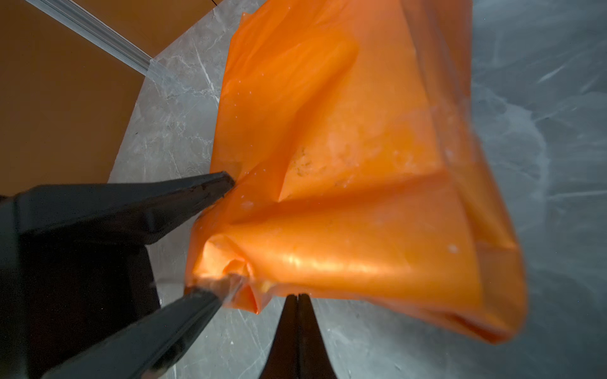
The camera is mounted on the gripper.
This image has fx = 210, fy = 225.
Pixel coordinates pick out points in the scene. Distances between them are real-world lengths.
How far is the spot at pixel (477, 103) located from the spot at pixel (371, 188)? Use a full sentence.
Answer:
Going straight from the spot at pixel (477, 103) to the spot at pixel (371, 188) covers 4.6 inches.
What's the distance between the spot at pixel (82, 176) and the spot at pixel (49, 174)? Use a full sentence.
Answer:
distance from the spot at pixel (82, 176) to the spot at pixel (49, 174) is roughly 2.1 inches
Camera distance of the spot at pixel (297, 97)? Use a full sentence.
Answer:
The spot at pixel (297, 97) has a depth from the camera of 4.3 inches.
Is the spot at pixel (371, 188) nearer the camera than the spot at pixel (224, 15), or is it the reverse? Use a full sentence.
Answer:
Between the spot at pixel (371, 188) and the spot at pixel (224, 15), the one closer to the camera is the spot at pixel (371, 188).
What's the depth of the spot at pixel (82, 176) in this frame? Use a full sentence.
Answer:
In this image, the depth of the spot at pixel (82, 176) is roughly 20.6 inches.
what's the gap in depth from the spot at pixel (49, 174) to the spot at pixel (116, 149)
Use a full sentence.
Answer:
Along the optical axis, the spot at pixel (116, 149) is offset behind the spot at pixel (49, 174) by 3.9 inches.
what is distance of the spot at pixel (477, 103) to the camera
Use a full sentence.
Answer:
In this image, the depth of the spot at pixel (477, 103) is roughly 5.2 inches.
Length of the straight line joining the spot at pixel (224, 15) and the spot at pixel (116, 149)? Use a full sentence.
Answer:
Measured point to point, the spot at pixel (224, 15) and the spot at pixel (116, 149) are 17.7 inches apart.
